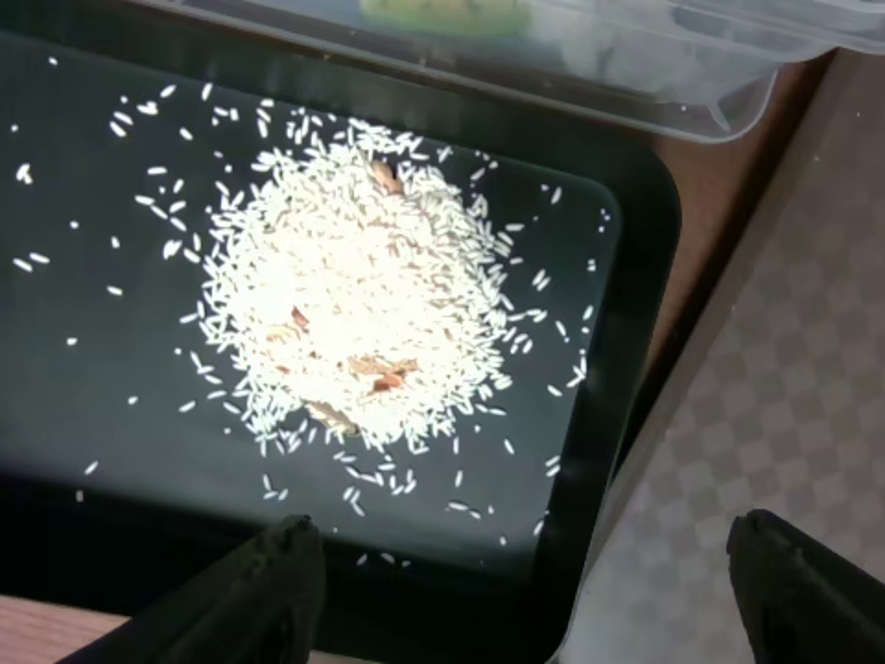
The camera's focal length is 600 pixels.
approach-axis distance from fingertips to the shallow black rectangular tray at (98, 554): 9.0 centimeters
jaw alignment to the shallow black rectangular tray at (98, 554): Left by 15.7 centimeters, down by 9.8 centimeters
